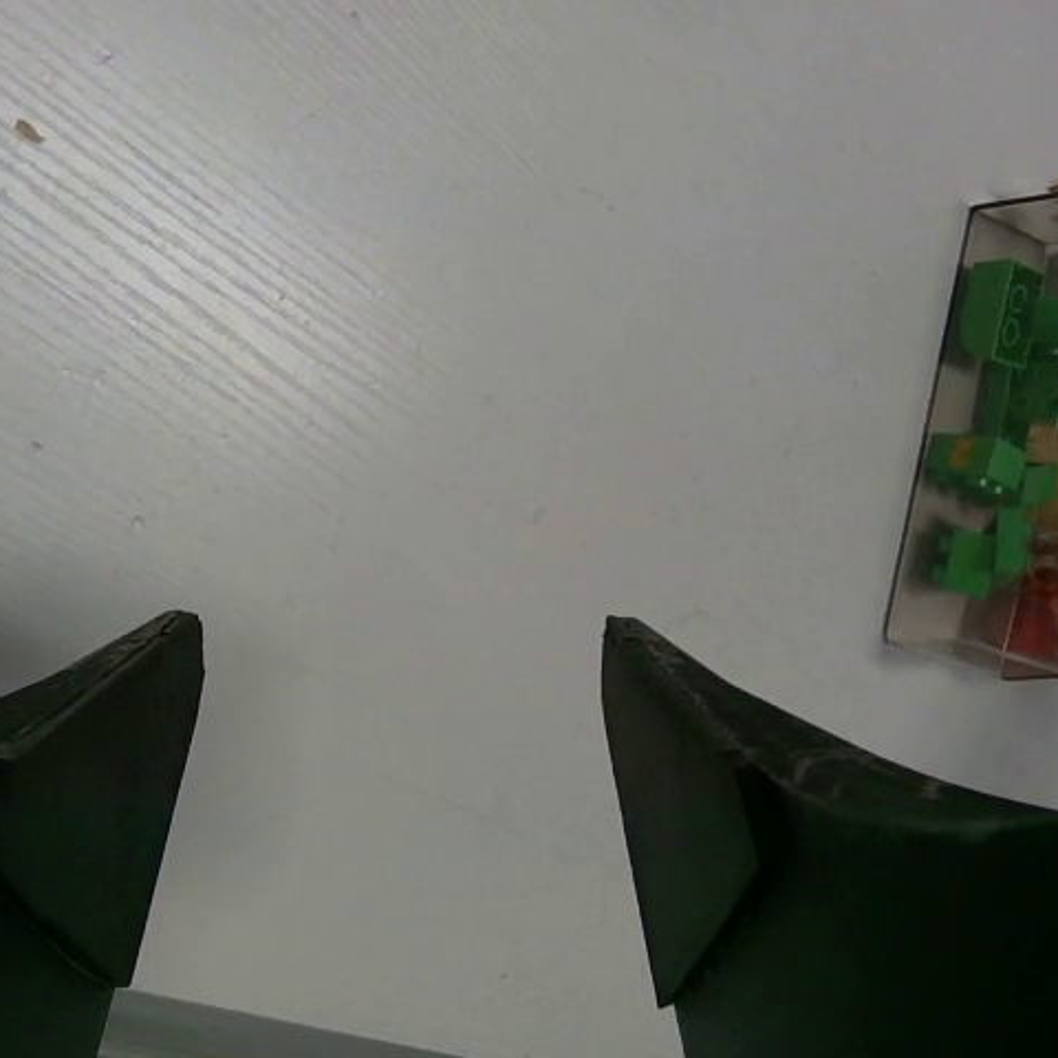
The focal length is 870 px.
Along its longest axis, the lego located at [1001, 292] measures 48 mm.
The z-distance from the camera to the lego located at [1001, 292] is 409 mm.
